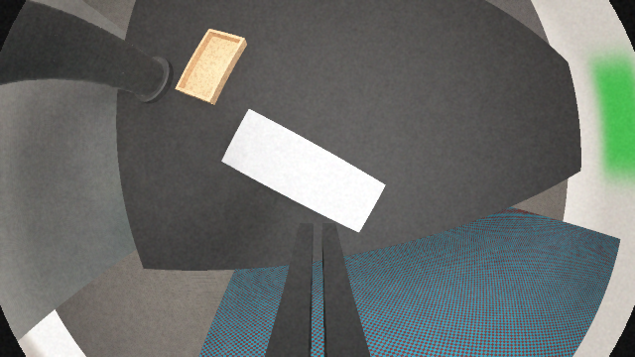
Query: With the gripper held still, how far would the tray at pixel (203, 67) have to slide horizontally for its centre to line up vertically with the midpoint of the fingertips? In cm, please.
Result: 25 centimetres
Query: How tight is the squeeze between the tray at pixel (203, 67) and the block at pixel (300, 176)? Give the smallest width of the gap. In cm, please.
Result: 10 centimetres
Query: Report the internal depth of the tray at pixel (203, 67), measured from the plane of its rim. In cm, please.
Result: 2 centimetres
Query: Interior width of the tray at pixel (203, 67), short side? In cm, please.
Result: 6 centimetres
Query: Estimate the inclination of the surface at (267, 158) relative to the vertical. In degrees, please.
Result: 90 deg
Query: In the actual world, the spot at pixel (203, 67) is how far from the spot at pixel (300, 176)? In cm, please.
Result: 27 centimetres
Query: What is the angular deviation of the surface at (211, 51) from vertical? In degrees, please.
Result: 89 deg
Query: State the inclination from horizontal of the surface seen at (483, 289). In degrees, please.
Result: 90 deg
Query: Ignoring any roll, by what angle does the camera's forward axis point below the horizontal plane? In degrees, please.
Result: 81 deg
